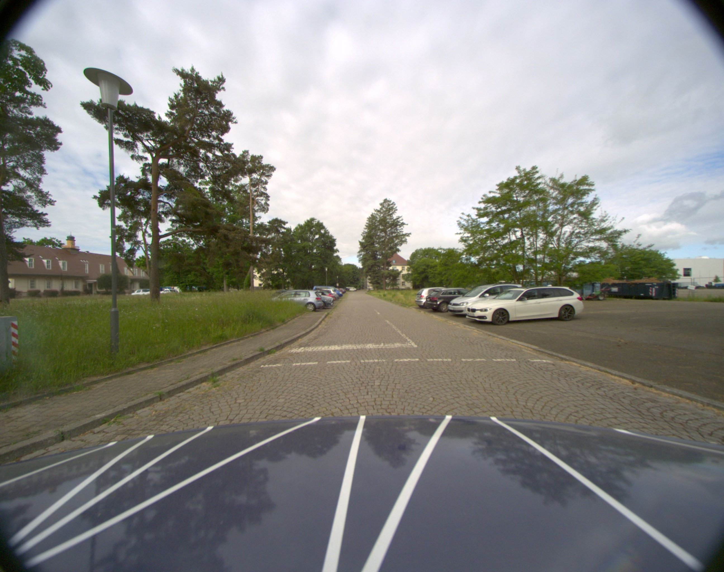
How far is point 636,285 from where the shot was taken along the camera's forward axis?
23.7 m

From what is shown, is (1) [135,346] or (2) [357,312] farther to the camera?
(2) [357,312]

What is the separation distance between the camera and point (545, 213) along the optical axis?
64.1 feet

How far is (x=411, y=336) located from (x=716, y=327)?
996cm

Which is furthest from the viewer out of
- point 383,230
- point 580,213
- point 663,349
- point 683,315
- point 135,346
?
point 383,230

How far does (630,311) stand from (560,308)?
20.9 ft

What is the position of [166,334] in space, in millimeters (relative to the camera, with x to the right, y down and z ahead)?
(-4699, 1093, 6067)

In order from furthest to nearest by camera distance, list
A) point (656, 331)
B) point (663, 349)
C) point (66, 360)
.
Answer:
point (656, 331) > point (663, 349) > point (66, 360)

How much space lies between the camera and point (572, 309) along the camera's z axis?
10319mm

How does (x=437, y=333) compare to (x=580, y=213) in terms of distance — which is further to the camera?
(x=580, y=213)

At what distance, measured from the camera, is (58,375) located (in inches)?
159

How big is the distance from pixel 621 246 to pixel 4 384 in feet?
88.1

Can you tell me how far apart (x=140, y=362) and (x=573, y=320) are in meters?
14.7

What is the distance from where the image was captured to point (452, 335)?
29.1 feet

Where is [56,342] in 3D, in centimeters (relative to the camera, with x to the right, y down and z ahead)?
(-617, 108, 511)

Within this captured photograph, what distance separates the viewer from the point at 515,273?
2017 cm

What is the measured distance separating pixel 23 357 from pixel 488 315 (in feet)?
38.6

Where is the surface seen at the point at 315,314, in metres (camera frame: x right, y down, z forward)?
(-2.88, 1.55, 15.16)

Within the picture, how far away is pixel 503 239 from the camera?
18.3 metres

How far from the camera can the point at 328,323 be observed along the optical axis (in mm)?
12239

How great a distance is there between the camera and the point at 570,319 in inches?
401

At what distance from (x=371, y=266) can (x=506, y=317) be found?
70380mm

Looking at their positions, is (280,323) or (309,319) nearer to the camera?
(280,323)
